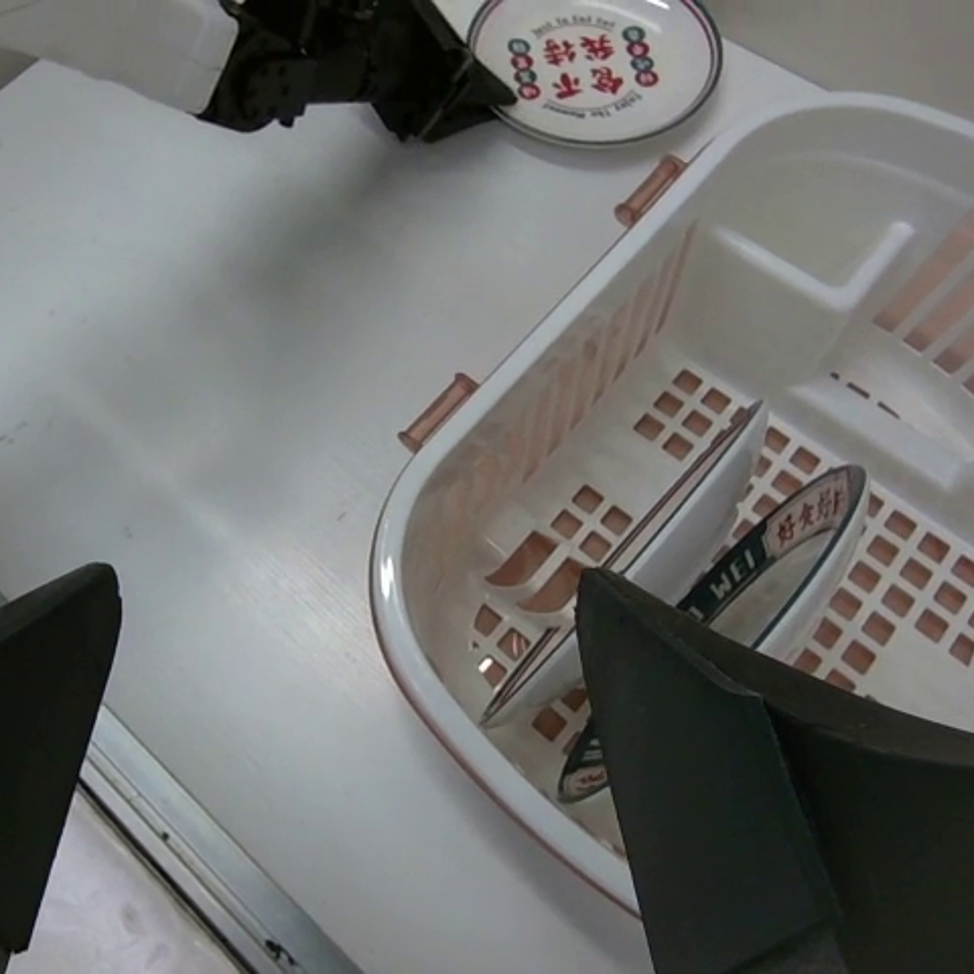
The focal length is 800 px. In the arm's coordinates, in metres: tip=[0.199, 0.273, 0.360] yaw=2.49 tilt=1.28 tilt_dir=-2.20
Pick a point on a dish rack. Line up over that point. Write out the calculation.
Dish rack: at (818, 268)
Spot straight below the gripper: (421, 745)
Gap right in the picture ≈ 0.241 m
Gap up in the picture ≈ 0.255 m
Picture right, in the arm's axes = (cos(yaw), sin(yaw)) = (cos(2.49), sin(2.49)) = (-0.795, 0.606)
Picture up, in the arm's axes = (-sin(yaw), cos(yaw)) = (-0.606, -0.795)
Move = gap right × picture right + gap up × picture up = 0.241 × (-0.795, 0.606) + 0.255 × (-0.606, -0.795) = (-0.346, -0.057) m
New position = tip + move = (0.199, 0.273) + (-0.346, -0.057) = (-0.147, 0.216) m
Distance to move = √((-0.346)² + (-0.057)²) = 0.351 m
Lined up already (within 0.02 m)? 0.351 ≥ 0.02, so no
